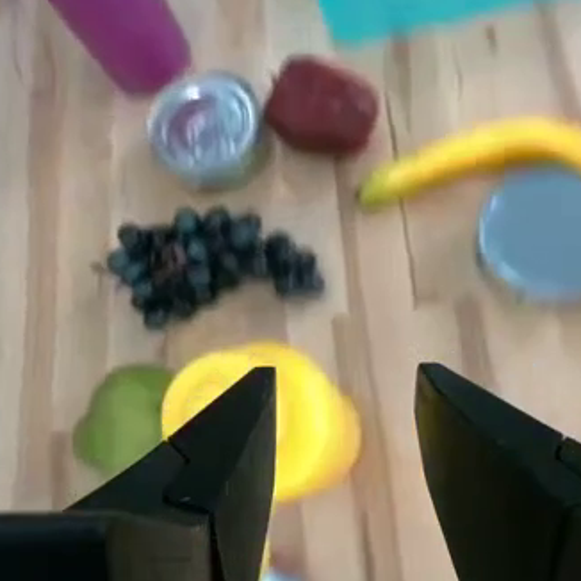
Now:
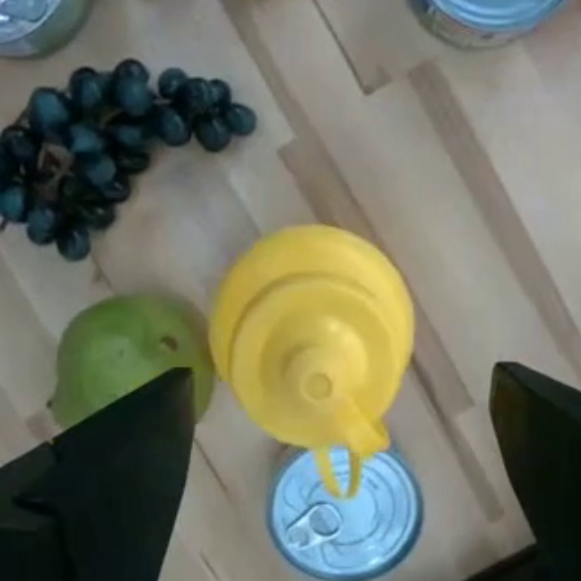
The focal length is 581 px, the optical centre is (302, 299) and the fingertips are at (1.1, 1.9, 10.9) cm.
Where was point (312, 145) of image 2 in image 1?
[359, 327]
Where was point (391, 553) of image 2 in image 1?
out of view
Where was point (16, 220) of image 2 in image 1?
[129, 284]
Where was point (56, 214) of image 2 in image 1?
[154, 291]
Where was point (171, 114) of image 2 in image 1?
[262, 256]
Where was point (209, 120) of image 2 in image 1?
[287, 272]
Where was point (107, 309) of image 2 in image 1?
[150, 371]
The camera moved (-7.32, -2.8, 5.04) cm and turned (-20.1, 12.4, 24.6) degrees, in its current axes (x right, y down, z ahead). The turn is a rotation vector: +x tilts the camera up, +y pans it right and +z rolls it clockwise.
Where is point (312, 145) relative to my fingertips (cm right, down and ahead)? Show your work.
Match in image 1: (359, 327)
Lens distortion: small
Without the rotation = (359, 327) rotated by (20.1, -12.4, -24.6) degrees = (197, 123)
Parallax in x = 197 − 312 = -115 px
Pixels from centre = 197 − 302 = -105 px
Depth = (focal length × move right − pixels from centre × move ahead) ÷ parallax = (581 × (-7.32) − (-105) × 5.04) ÷ (-115) = (-4252.92 − (-529.2)) ÷ (-115) = -3723.72 ÷ (-115) = 32.4 cm
Right of the camera = (x − centre x) × depth ÷ focal length = (312 − 302) × 32.4 ÷ 581 = 0.6 cm
Down from the camera = (y − centre y) × depth ÷ focal length = (145 − 299) × 32.4 ÷ 581 = -8.6 cm
Offset = (right, down, depth) − fingertips = (0.6, -8.6, 32.4) − (1.1, 1.9, 10.9) = (-0.5, -10.5, 21.5) cm
Between the fingers? no
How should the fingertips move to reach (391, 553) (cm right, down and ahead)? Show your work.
Match in image 1: out of view, so can't triangulate
Depth by eye ≈ 32.0 cm
Right of the camera = (x − centre x) × depth ÷ focal length = (391 − 302) × 32.0 ÷ 581 = 4.9 cm
Down from the camera = (y − centre y) × depth ÷ focal length = (553 − 299) × 32.0 ÷ 581 = 14.0 cm
Offset = (right, down, depth) − fingertips = (4.9, 14.0, 32.0) − (1.1, 1.9, 10.9) = (3.8, 12.1, 21.1) cm
Between the fingers? no
